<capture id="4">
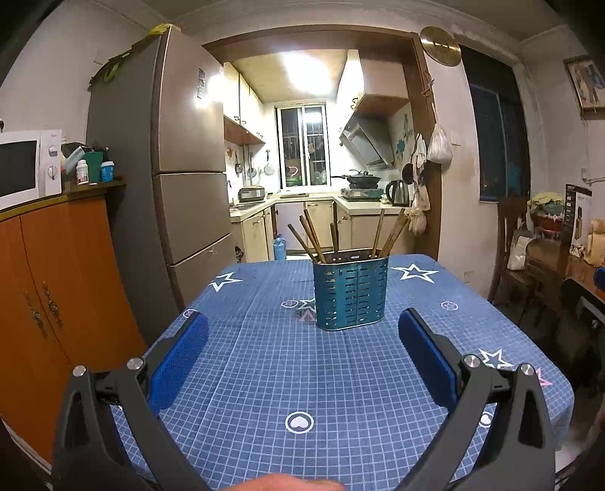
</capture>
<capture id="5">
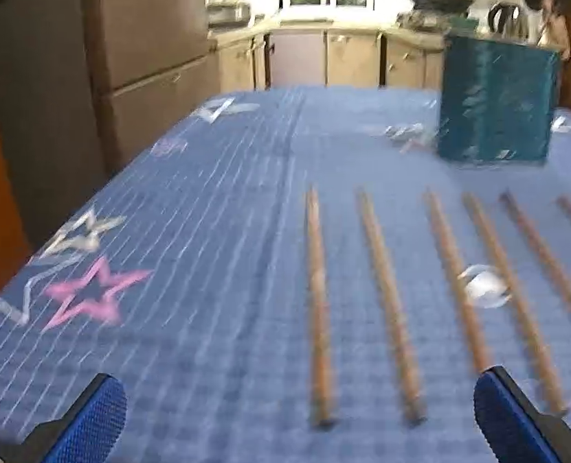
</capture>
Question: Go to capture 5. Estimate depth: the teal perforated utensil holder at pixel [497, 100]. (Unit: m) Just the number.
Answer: 0.382

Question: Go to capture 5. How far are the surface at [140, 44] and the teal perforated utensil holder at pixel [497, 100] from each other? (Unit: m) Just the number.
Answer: 0.739

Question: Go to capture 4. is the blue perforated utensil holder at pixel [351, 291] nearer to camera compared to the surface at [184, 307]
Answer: yes

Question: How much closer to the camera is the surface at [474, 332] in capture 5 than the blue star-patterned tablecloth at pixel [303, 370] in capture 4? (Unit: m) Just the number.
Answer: 0.141

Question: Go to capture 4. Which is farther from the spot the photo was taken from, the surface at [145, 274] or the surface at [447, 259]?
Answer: surface at [447, 259]

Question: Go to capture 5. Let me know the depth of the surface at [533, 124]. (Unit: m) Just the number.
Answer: 0.397

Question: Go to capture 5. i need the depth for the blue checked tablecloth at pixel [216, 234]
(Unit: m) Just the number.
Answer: 0.305

